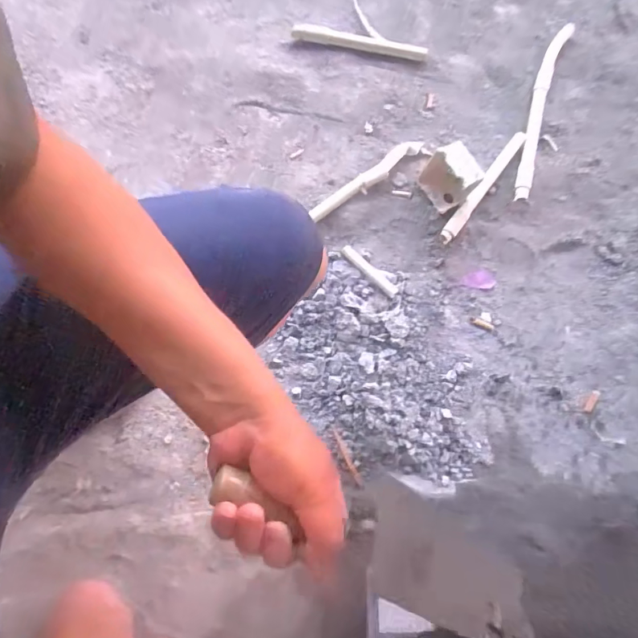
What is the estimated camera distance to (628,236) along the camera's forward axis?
2.399ft

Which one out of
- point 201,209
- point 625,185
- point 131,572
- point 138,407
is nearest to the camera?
point 201,209

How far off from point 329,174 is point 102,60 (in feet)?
1.584

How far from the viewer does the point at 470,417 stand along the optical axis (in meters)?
0.680

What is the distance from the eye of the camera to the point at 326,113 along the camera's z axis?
0.780 metres

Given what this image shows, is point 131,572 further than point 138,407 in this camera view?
No

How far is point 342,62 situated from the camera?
80.3cm

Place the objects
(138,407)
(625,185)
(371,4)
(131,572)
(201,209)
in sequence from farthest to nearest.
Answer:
(371,4), (625,185), (138,407), (131,572), (201,209)

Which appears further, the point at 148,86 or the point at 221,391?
the point at 148,86

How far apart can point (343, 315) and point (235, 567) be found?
1.286ft

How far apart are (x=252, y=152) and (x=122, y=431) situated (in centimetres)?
50.9

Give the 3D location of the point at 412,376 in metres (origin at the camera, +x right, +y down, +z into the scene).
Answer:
(0.145, 0.089, 0.683)

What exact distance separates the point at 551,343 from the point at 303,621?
0.543 metres

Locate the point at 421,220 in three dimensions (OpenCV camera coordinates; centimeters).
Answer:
(17.0, -16.4, 73.7)

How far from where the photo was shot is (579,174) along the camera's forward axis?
754mm

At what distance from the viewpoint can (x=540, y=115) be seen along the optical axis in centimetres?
74.6

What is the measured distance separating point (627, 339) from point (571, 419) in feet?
0.517

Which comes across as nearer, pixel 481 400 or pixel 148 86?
pixel 481 400

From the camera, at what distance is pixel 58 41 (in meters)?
0.819

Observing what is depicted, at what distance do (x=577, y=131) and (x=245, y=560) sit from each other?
2.884 ft

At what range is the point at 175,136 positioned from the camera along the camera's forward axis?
0.772 metres

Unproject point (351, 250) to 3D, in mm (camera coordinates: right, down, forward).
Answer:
(52, -111, 723)

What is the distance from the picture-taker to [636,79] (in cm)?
77.5
